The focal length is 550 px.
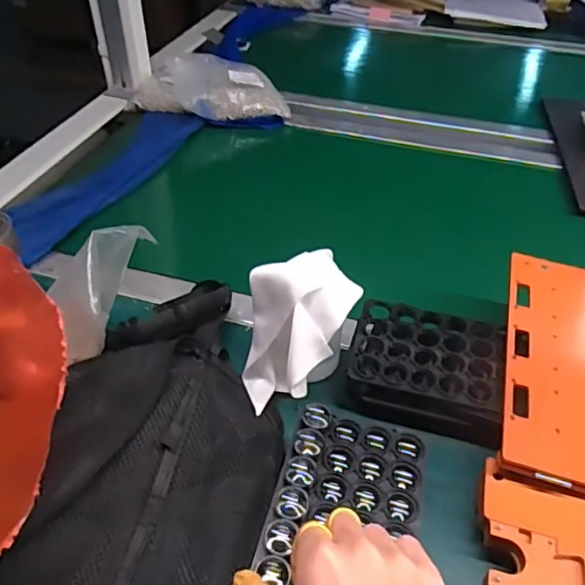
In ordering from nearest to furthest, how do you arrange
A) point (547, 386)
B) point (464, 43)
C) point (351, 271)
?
1. point (547, 386)
2. point (351, 271)
3. point (464, 43)

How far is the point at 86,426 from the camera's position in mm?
457

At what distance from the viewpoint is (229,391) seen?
1.597 feet

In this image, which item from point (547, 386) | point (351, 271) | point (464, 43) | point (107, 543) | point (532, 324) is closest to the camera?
point (107, 543)

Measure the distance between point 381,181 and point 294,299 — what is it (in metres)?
0.487

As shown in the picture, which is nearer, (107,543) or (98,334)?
(107,543)

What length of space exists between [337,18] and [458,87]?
1.080 feet

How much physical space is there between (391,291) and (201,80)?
465 mm

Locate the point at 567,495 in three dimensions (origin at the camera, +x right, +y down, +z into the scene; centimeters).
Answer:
(20.1, 14.8, 40.0)

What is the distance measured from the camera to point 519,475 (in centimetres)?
41.0

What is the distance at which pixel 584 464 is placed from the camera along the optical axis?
400 mm

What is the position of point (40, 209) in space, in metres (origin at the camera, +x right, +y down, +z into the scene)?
(-0.323, -0.106, 0.701)

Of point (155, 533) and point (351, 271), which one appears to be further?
point (351, 271)

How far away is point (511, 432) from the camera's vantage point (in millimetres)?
412

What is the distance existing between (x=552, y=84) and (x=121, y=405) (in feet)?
4.045

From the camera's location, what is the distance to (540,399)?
1.426 ft

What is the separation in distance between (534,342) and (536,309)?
4.1 centimetres

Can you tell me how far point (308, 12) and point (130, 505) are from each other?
1.201m

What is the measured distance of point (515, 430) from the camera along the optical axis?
0.414 metres

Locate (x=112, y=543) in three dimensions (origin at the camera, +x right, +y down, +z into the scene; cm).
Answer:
(-13.1, 18.2, 39.8)

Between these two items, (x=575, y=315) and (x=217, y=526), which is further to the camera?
(x=575, y=315)

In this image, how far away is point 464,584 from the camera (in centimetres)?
40.0

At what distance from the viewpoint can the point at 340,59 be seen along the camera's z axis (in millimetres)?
1314
